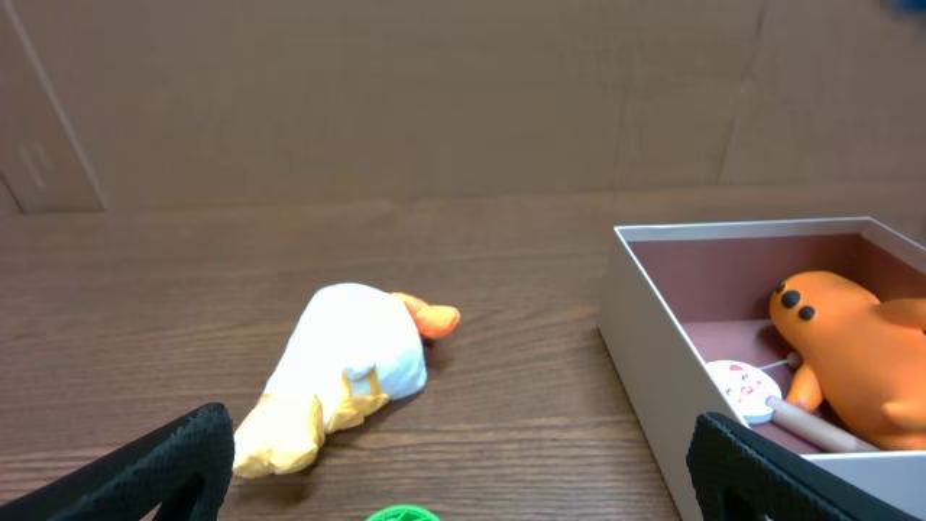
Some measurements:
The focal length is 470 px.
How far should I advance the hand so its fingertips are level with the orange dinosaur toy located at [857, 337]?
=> Estimated 16.3 centimeters.
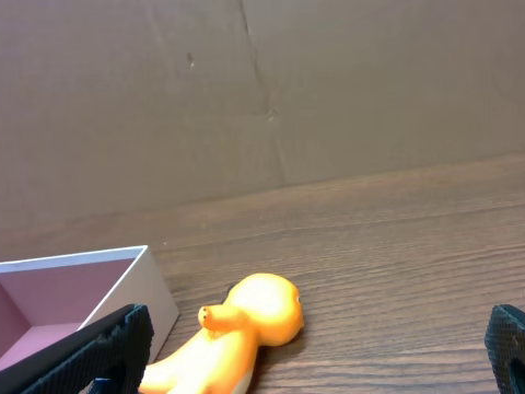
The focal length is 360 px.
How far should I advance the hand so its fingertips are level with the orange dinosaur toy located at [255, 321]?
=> Estimated 15.2 centimeters.
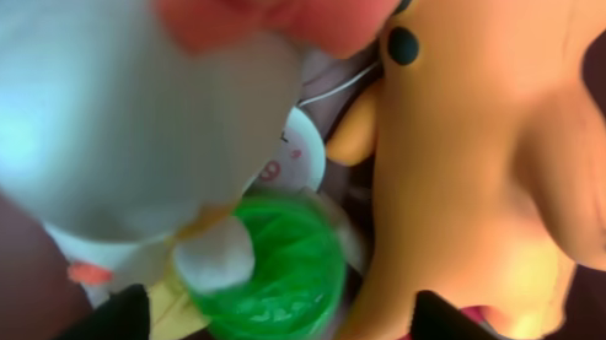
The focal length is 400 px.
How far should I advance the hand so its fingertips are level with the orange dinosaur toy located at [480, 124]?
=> Estimated 2.0 centimeters.
